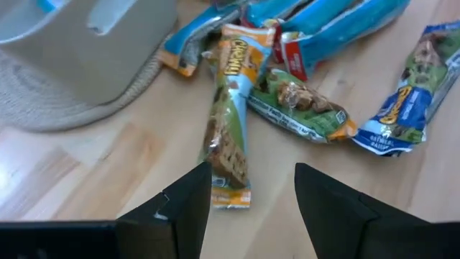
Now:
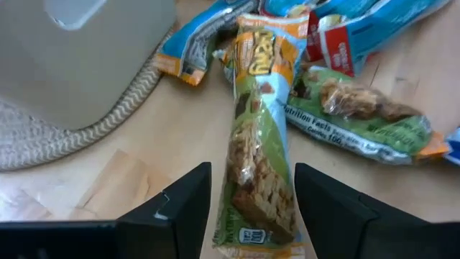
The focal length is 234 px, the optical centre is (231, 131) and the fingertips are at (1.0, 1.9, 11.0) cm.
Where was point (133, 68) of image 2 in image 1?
[141, 60]
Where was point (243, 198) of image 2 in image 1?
[212, 157]
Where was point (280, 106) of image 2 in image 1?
[242, 98]
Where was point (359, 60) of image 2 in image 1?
[309, 66]
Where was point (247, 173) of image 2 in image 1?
[216, 142]
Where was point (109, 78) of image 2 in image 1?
[123, 67]
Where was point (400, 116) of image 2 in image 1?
[324, 110]
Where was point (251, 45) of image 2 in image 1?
[228, 51]
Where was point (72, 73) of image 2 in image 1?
[98, 65]
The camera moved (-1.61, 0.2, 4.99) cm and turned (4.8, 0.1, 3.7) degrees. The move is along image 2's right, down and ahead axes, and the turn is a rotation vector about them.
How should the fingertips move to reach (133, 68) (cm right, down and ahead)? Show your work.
Same point in image 1: (141, 60)
Lens distortion: small
Corrected for the turn = (141, 60) rotated by (-4.8, -0.1, -3.7) degrees = (139, 87)
Disparity in y = 87 − 68 = 19 px
Pixels from centre = 87 − 131 = -44 px
Depth = (focal length × move down − pixels from centre × move ahead) ÷ disparity = (234 × 0.2 − (-44) × 4.99) ÷ 19 = (46.8 − (-219.56)) ÷ 19 = 266.36 ÷ 19 = 14.0 cm
Right of the camera = (x − centre x) × depth ÷ focal length = (133 − 231) × 14.0 ÷ 234 = -5.9 cm
Down from the camera = (y − centre y) × depth ÷ focal length = (68 − 131) × 14.0 ÷ 234 = -3.8 cm
From the fingertips = (right, down, depth) − fingertips = (-5.9, -3.8, 14.0) − (1.0, 1.9, 11.0) = (-6.9, -5.7, 3.0) cm
Between the fingers? no
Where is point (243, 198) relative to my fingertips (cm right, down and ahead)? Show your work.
Same point in image 1: (212, 157)
Lens distortion: small
Corrected for the turn = (212, 157) rotated by (-4.8, -0.1, -3.7) degrees = (214, 178)
Disparity in x = 214 − 243 = -29 px
Pixels from centre = 214 − 231 = -17 px
Depth = (focal length × move right − pixels from centre × move ahead) ÷ disparity = (234 × (-1.61) − (-17) × 4.99) ÷ (-29) = (-376.74 − (-84.83)) ÷ (-29) = -291.91 ÷ (-29) = 10.1 cm
Right of the camera = (x − centre x) × depth ÷ focal length = (243 − 231) × 10.1 ÷ 234 = 0.5 cm
Down from the camera = (y − centre y) × depth ÷ focal length = (198 − 131) × 10.1 ÷ 234 = 2.9 cm
From the fingertips = (right, down, depth) − fingertips = (0.5, 2.9, 10.1) − (1.0, 1.9, 11.0) = (-0.5, 1.0, -0.9) cm
Between the fingers? yes
